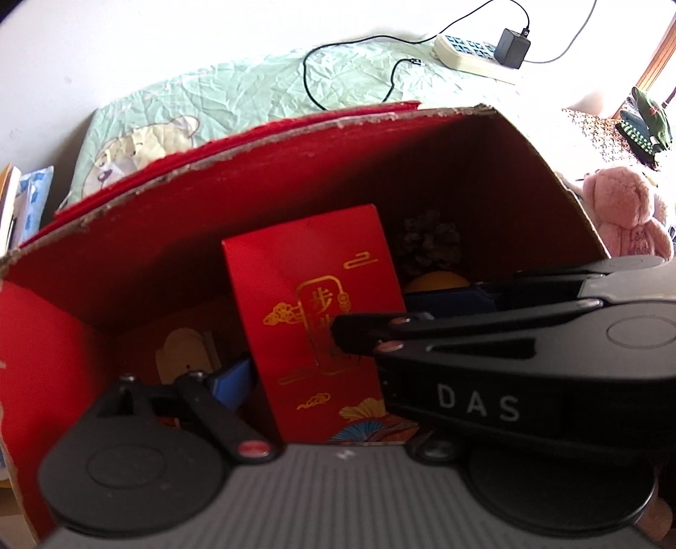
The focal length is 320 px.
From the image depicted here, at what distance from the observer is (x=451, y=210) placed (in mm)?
230

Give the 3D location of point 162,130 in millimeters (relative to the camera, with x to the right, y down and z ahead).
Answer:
(-221, -178, 292)

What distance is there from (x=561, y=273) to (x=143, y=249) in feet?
0.67

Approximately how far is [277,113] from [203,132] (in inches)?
3.39

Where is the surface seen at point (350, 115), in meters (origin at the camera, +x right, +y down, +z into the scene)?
(0.001, -0.076, 0.131)

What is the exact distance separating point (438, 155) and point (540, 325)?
0.448 feet

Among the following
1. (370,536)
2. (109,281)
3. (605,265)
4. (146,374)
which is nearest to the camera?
(370,536)

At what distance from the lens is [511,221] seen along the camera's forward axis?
0.18 metres

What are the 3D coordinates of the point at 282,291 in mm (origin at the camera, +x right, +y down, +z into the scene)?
(-30, 5, 140)

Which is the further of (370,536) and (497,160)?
(497,160)

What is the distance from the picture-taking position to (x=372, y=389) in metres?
0.15

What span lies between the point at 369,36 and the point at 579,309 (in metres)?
0.55

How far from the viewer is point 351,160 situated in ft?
0.50

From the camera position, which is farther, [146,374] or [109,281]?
[146,374]

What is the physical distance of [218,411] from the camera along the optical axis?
0.07 meters

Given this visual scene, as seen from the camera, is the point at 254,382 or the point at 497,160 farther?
the point at 497,160

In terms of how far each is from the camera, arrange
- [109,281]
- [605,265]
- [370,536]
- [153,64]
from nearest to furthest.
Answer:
[370,536], [605,265], [109,281], [153,64]

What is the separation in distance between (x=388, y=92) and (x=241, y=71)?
210mm

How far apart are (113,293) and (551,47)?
0.97 meters

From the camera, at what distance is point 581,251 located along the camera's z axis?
133mm

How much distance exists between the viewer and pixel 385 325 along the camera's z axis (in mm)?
119

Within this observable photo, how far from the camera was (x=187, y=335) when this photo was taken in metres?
0.18

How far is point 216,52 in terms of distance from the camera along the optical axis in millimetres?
346
